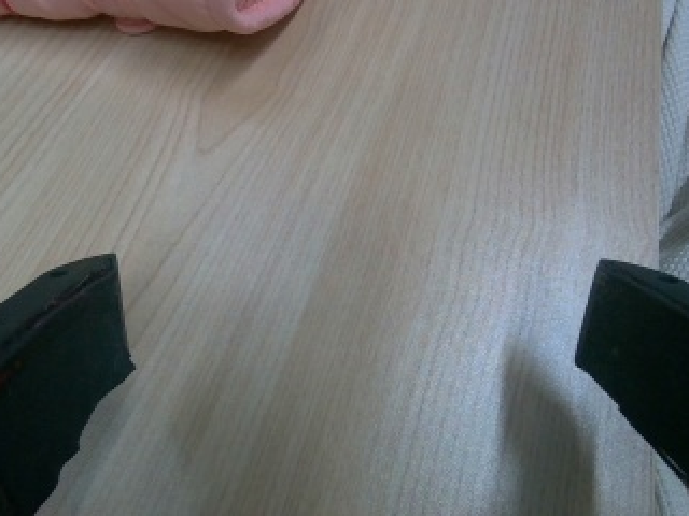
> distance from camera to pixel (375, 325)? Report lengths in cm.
11.5 cm
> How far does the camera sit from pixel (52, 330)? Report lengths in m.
0.068 m
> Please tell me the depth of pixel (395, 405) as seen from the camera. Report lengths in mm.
107 mm
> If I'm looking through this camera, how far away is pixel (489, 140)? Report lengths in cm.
14.3 cm
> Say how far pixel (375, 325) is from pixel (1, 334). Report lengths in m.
0.078 m
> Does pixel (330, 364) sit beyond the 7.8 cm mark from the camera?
yes
